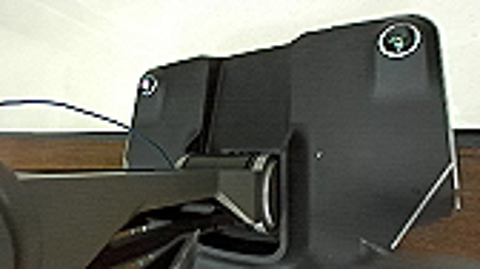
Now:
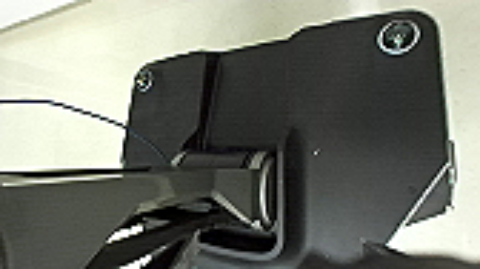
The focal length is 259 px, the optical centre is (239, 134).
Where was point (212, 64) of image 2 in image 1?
[215, 69]
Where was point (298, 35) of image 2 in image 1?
[298, 41]
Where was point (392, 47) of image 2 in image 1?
[393, 50]
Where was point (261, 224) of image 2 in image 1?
[264, 226]
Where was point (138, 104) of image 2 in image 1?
[142, 108]
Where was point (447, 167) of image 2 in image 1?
[449, 169]
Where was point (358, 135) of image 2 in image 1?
[360, 138]
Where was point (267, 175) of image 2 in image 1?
[270, 178]
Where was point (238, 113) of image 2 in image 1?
[241, 116]
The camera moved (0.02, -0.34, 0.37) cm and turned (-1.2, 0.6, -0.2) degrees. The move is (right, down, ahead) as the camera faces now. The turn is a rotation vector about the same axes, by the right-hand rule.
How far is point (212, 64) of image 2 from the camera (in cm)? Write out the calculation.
In image 1: (215, 69)
Lens distortion: small
Corrected for the turn = (215, 69) rotated by (1.2, -0.6, 0.2) degrees = (212, 63)
Shift in y = 63 − 64 = -1 px, too small to triangulate
Depth ≈ 58.8 cm
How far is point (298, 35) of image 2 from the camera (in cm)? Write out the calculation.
In image 1: (298, 41)
Lens distortion: small
Corrected for the turn = (298, 41) rotated by (1.2, -0.6, 0.2) degrees = (296, 35)
Shift in x = 296 − 298 = -2 px, too small to triangulate
Depth ≈ 46.5 cm
